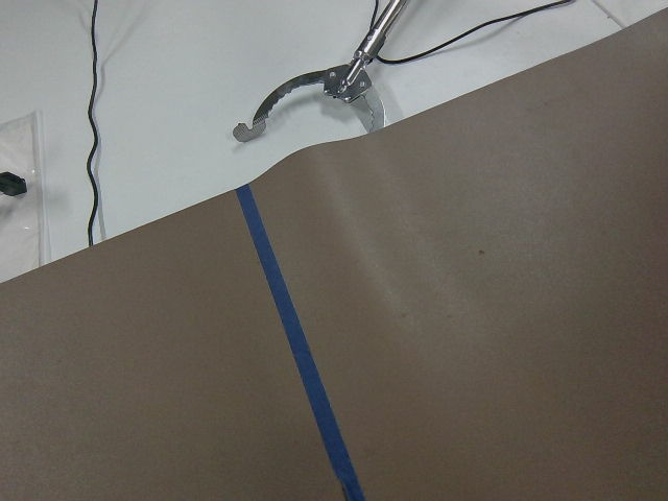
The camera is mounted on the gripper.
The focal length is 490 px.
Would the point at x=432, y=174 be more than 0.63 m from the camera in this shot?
No.
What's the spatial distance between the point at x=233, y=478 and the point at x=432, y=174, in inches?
8.6
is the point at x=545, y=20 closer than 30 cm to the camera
No.
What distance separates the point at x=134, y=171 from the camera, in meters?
0.503
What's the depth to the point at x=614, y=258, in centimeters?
27.6
